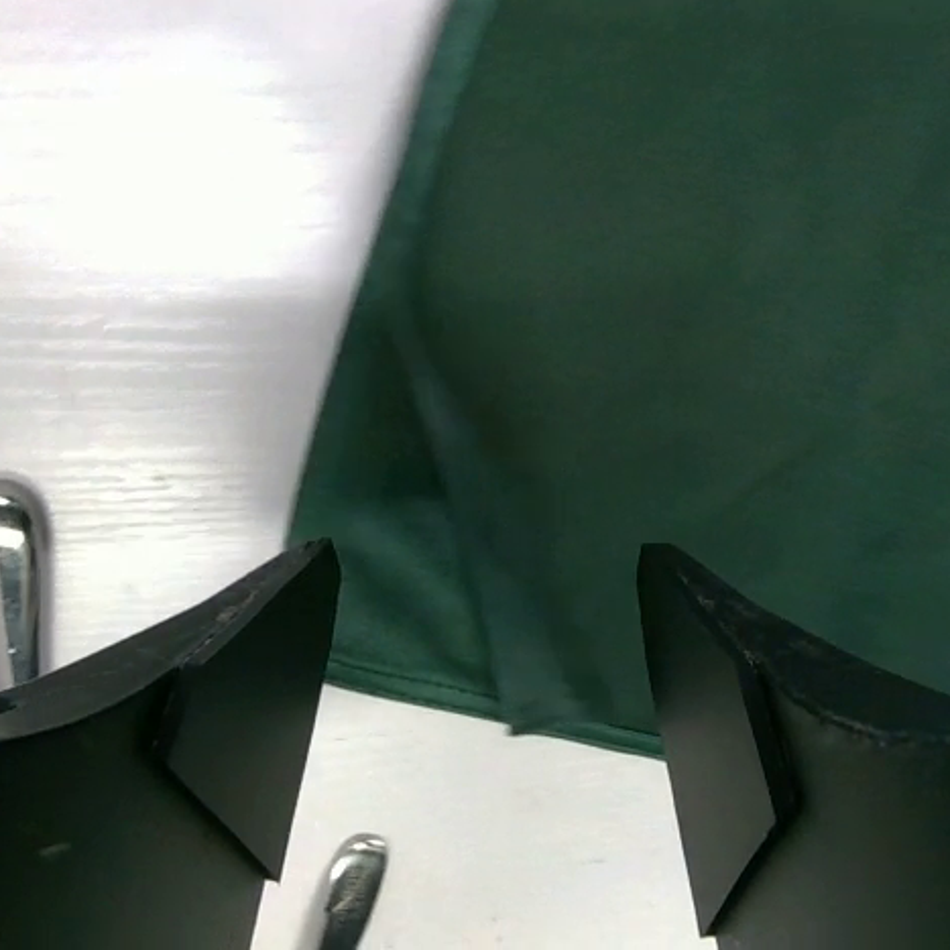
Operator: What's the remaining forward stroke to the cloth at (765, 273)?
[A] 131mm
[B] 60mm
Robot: [B] 60mm
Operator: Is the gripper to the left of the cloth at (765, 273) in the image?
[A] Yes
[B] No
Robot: [A] Yes
